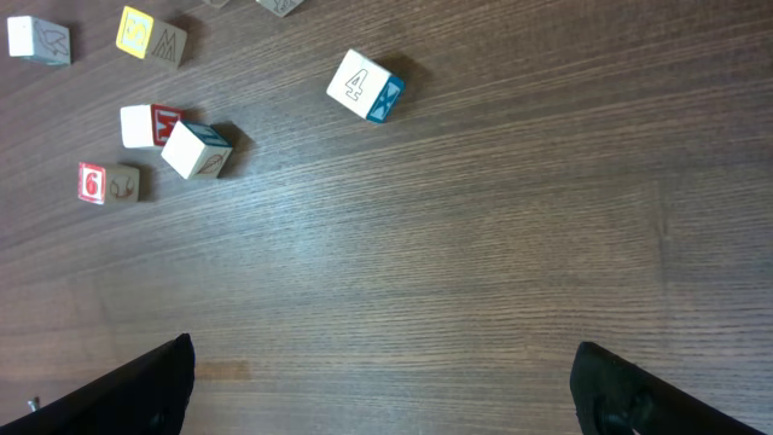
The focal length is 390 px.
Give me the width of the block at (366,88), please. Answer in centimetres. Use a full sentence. The breadth of the block at (366,88) is about 3.9 cm.
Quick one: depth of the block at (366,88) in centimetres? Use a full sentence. Relative to the camera, the block at (366,88) sits at a depth of 22.7 cm.
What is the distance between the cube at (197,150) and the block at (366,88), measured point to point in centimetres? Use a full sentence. The distance separating the cube at (197,150) and the block at (366,88) is roughly 12.9 cm.
